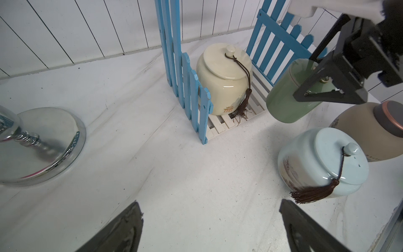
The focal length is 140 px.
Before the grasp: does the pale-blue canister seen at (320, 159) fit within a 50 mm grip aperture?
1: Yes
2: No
2
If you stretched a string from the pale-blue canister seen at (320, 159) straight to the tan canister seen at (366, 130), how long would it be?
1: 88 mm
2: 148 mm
2
